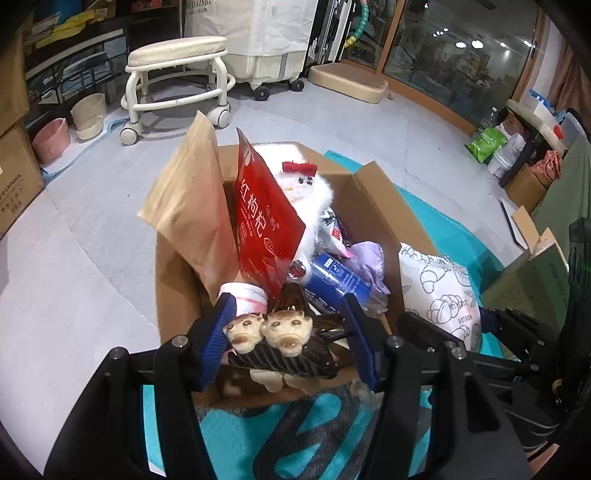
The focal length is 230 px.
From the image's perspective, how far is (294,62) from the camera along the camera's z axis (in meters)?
0.564

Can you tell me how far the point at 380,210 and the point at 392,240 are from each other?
0.149 ft

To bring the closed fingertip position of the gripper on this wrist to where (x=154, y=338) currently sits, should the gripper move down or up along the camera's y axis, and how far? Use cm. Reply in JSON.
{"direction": "down", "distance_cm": 8.6}

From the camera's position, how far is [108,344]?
20.5 cm

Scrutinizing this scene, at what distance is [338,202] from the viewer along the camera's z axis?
355 millimetres

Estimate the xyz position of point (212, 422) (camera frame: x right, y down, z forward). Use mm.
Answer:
(-82, 204, 185)

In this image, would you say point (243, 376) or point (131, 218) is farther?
point (131, 218)

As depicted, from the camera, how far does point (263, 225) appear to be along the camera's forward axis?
7.43 inches

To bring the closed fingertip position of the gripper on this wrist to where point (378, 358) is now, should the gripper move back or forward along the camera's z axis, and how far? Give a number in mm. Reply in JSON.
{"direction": "back", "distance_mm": 61}

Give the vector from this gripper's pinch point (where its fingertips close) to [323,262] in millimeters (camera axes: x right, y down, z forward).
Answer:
(41, -10, 114)

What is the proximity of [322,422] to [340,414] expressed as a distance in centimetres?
2.5

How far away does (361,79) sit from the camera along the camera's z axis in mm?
809

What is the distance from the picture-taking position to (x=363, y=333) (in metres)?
0.084

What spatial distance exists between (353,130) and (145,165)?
0.537 meters

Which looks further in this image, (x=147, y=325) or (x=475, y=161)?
(x=475, y=161)

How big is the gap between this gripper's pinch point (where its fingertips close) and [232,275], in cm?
12.1

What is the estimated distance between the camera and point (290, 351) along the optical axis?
0.297ft

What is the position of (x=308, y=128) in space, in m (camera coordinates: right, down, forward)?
(0.058, -0.281, 0.533)

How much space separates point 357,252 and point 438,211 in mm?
324

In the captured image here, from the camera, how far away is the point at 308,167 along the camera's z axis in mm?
237

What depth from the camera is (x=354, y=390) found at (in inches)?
8.99

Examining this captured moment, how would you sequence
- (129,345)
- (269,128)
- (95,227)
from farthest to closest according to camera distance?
1. (269,128)
2. (95,227)
3. (129,345)

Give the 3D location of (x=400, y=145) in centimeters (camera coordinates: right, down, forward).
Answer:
(35.2, -29.1, 60.4)

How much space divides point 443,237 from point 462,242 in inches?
2.91

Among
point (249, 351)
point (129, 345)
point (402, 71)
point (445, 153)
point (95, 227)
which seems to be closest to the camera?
point (249, 351)

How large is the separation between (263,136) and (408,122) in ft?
2.191
